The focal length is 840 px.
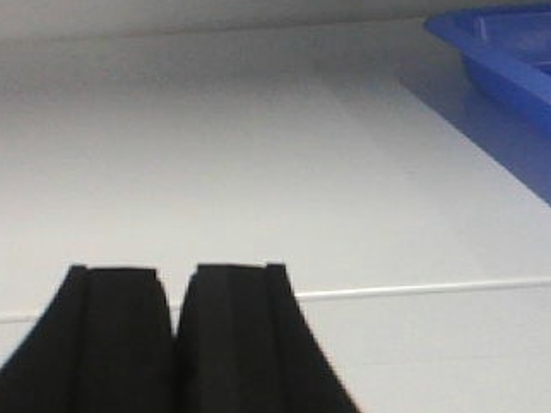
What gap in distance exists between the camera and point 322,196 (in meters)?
0.304

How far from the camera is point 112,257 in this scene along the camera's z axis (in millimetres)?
263

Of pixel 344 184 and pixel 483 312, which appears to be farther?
pixel 344 184

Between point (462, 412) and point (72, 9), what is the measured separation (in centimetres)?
42.1

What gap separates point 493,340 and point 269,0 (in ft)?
1.247

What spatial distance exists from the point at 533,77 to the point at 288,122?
106mm

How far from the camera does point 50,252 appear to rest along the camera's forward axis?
26.7 centimetres

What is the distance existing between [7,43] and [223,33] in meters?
0.144

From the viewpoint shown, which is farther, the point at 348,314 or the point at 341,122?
the point at 341,122

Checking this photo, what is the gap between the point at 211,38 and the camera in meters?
0.540

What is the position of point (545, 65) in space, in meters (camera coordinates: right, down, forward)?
(0.131, -0.069, 0.427)

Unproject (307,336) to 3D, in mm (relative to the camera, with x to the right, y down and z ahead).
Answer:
(3, 14, 98)

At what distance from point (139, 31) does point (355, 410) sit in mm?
496

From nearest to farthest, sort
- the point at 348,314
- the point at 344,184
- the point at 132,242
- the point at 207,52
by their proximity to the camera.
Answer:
the point at 348,314, the point at 132,242, the point at 344,184, the point at 207,52

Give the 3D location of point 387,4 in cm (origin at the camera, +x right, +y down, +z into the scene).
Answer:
(7.6, -13.7, 57.3)

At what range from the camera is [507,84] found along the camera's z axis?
328 mm

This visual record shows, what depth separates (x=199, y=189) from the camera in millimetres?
312

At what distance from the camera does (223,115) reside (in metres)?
0.391

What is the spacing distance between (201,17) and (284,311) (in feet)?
1.567

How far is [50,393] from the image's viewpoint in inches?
3.25

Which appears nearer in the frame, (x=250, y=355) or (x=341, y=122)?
(x=250, y=355)

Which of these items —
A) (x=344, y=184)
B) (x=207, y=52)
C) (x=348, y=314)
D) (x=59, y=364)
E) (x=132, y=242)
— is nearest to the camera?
(x=59, y=364)

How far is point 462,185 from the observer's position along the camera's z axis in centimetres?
30.8
